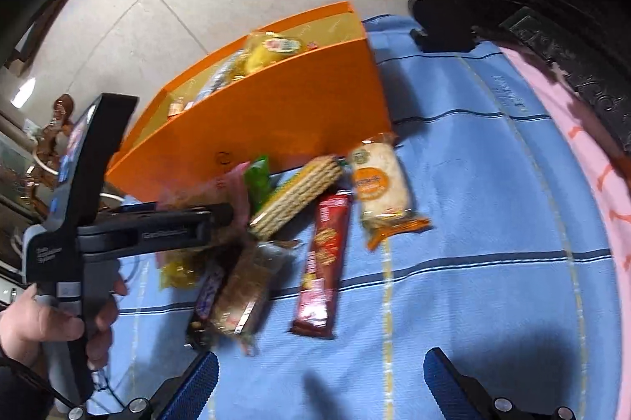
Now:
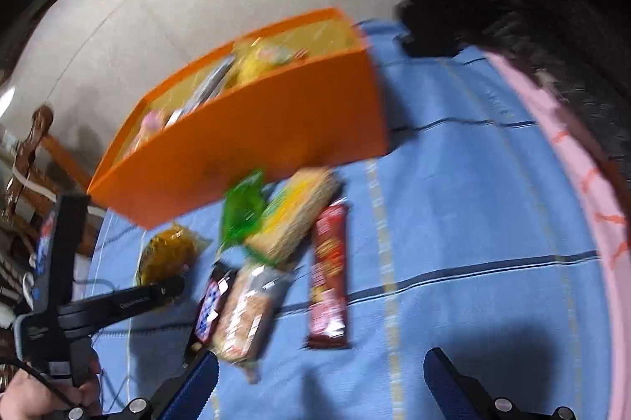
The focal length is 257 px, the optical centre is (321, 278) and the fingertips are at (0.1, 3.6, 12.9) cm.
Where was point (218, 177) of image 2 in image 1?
[226, 162]
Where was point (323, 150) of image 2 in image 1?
[328, 138]
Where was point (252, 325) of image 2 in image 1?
[249, 303]
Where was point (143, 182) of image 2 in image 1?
[157, 164]
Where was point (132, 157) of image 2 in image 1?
[150, 140]
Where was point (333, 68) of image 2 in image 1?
[336, 57]
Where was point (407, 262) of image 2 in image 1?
[407, 250]
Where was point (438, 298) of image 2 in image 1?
[438, 287]
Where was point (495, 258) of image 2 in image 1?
[503, 250]
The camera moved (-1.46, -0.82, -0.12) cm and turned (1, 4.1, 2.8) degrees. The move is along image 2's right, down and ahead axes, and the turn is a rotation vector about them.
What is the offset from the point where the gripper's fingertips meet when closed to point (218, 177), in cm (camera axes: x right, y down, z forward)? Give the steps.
In image 1: (226, 162)
Lens distortion: significant, but it mostly cancels in the depth
Without the rotation = (226, 162) rotated by (-1, -4.1, -2.8) degrees = (200, 169)
Parallax in x = 200 - 218 = -18 px
Pixels from centre = 200 - 321 = -121 px
Depth = (focal length * move right - pixels from centre * move ahead) / parallax = (257 * (-1.46) - (-121) * (-0.12)) / (-18) = (-375.22 - 14.52) / (-18) = -389.74 / (-18) = 21.7 cm
Right of the camera ≈ -9.8 cm
Down from the camera ≈ -9.7 cm
Offset = (right, down, depth) - fingertips = (-9.8, -9.7, 21.7) - (0.1, 3.6, 12.9) = (-9.9, -13.3, 8.8) cm
If I closed now, would that point be between the fingertips? no
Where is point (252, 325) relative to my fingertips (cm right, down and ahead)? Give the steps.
In image 1: (249, 303)
Lens distortion: small
Without the rotation = (249, 303) rotated by (-1, -4.1, -2.8) degrees = (230, 312)
Parallax in x = 230 - 252 = -22 px
Pixels from centre = 230 - 321 = -91 px
Depth = (focal length * move right - pixels from centre * move ahead) / parallax = (257 * (-1.46) - (-91) * (-0.12)) / (-22) = (-375.22 - 10.92) / (-22) = -386.14 / (-22) = 17.6 cm
Right of the camera = (x - centre x) * depth / focal length = (252 - 321) * 17.6 / 257 = -4.7 cm
Down from the camera = (y - centre y) * depth / focal length = (325 - 278) * 17.6 / 257 = 3.2 cm
Offset = (right, down, depth) - fingertips = (-4.7, 3.2, 17.6) - (0.1, 3.6, 12.9) = (-4.8, -0.4, 4.7) cm
If I closed now, would that point be between the fingertips? no
